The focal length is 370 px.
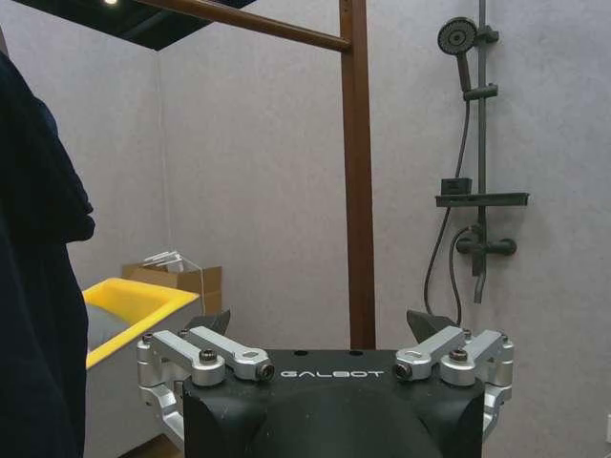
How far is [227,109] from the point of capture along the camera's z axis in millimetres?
2149

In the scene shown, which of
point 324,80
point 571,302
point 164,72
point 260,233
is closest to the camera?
point 571,302

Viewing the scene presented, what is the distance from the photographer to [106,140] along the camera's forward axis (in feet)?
7.534

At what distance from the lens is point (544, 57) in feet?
3.960

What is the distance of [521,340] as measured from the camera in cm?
129.5

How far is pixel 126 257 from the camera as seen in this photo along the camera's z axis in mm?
2414

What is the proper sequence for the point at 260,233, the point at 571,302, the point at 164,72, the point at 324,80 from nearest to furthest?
1. the point at 571,302
2. the point at 324,80
3. the point at 260,233
4. the point at 164,72

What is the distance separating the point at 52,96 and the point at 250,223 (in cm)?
130.9

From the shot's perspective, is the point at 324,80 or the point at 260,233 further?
the point at 260,233

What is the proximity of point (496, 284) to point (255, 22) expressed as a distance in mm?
1196

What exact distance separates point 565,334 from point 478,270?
0.338 metres

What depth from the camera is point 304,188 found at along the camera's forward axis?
184.6 centimetres

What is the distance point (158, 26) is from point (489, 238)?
5.368 metres

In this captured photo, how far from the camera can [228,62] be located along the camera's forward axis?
212.4cm

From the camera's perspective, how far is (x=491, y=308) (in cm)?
135.6

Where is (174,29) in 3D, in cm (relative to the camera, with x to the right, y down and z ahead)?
(-176.3, -278.7, 510.4)

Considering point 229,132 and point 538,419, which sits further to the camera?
point 229,132

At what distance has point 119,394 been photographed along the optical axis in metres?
1.388

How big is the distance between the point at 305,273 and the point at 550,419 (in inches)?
43.89

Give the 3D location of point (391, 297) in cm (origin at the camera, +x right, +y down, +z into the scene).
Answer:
(38.0, 27.9, 159.3)

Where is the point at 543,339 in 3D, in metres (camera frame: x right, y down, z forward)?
(0.815, 0.364, 1.259)

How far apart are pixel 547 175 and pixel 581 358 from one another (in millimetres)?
602

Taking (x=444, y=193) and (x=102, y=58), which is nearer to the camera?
(x=444, y=193)
